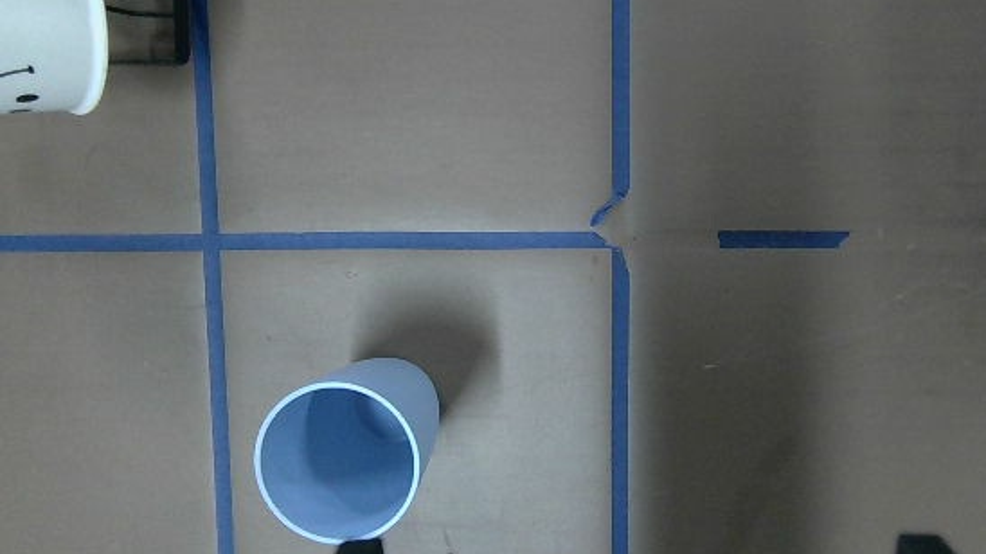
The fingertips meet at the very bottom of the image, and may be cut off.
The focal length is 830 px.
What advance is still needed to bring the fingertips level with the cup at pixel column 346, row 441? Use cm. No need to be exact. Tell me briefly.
31 cm or so.

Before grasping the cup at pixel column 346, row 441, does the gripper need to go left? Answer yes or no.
Yes.

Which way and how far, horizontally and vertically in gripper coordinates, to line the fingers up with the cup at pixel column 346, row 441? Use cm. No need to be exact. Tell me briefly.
Move 15 cm left and 9 cm down.

